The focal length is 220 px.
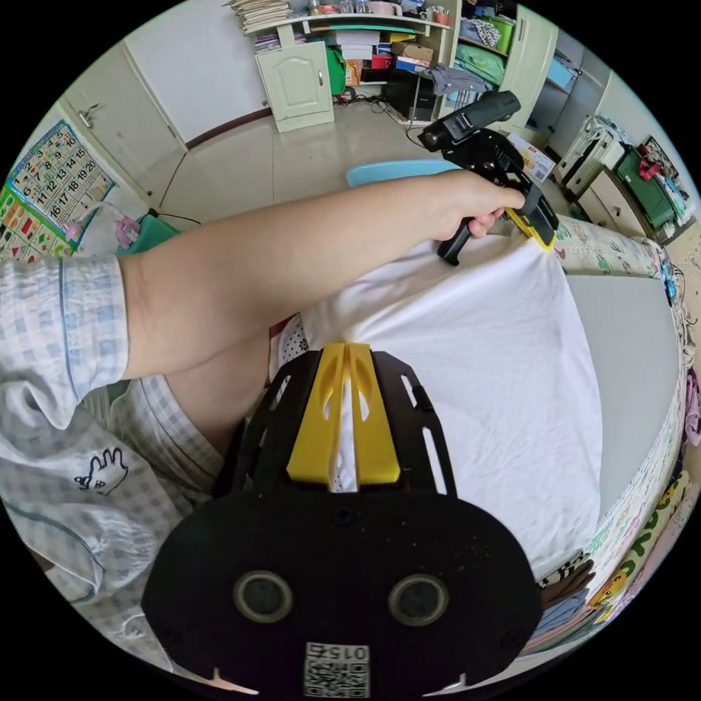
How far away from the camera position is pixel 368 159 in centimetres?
120.4

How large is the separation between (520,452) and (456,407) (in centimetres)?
12.7

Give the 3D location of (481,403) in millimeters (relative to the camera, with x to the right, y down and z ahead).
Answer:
(163, 65, 234)

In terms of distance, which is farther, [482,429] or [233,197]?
[233,197]

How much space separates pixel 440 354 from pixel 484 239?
0.24 metres

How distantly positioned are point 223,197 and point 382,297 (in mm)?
1798

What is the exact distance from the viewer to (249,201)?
120.0 cm

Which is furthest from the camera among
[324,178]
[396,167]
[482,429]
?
[324,178]

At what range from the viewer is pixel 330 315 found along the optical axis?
26.3 cm

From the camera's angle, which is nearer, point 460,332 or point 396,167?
point 460,332

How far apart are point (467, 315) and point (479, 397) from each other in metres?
0.10

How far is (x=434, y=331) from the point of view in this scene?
0.25 meters

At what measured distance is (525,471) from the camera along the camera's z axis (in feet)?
0.70

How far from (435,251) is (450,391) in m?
0.20

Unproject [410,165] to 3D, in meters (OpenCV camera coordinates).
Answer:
(0.262, -0.790, 0.707)

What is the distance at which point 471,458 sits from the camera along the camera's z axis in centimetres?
22.4

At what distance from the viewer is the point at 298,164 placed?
1239mm

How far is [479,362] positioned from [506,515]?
230 millimetres

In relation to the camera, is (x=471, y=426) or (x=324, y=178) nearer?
(x=471, y=426)

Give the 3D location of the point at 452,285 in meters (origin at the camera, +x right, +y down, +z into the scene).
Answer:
(0.130, -0.083, 0.251)

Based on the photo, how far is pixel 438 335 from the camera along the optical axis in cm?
25.0

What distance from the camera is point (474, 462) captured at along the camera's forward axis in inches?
8.75

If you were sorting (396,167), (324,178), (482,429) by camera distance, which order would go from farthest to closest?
(324,178), (396,167), (482,429)
